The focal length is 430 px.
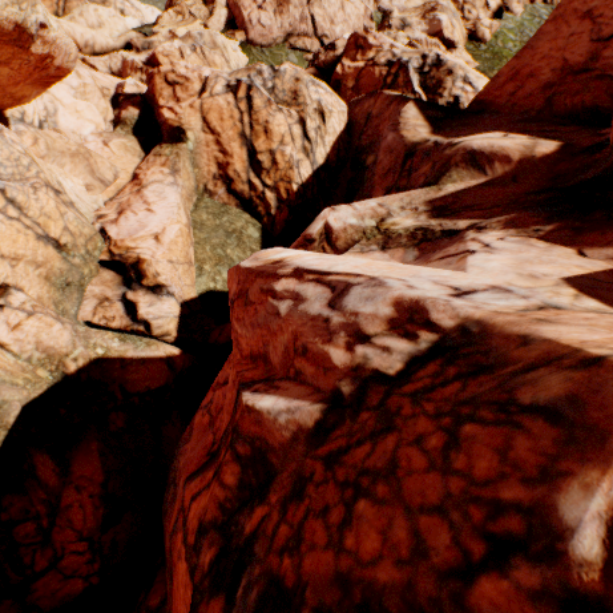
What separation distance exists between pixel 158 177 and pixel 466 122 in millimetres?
15549

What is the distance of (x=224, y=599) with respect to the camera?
4.83 meters

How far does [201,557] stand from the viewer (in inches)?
223

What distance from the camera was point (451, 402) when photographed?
15.1 feet

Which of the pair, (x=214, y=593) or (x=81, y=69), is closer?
(x=214, y=593)

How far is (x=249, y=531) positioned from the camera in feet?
17.6

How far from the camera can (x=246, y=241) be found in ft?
72.6

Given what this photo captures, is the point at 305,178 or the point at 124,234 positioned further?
the point at 305,178

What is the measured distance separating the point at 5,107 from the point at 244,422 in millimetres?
17103

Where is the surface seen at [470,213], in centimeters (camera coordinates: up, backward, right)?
(299, -1355, 513)

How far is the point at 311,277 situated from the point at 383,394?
299 cm

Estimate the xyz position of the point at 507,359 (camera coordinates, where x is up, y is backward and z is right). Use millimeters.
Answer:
(-542, -4688, 2112)

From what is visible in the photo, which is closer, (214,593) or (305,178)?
(214,593)

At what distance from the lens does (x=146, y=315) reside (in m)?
16.3

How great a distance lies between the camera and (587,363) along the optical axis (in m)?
3.94

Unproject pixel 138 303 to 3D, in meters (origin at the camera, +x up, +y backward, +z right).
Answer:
(0.15, -16.58, -6.68)

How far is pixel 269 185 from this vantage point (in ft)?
75.8

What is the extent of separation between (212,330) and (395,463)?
14.5 metres

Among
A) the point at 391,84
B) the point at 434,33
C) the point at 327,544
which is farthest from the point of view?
the point at 434,33

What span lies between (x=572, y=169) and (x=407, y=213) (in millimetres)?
5384

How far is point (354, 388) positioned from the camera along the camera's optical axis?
5.97 m

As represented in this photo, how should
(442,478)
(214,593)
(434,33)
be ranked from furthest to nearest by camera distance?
(434,33) → (214,593) → (442,478)

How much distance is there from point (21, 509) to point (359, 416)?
10.3m
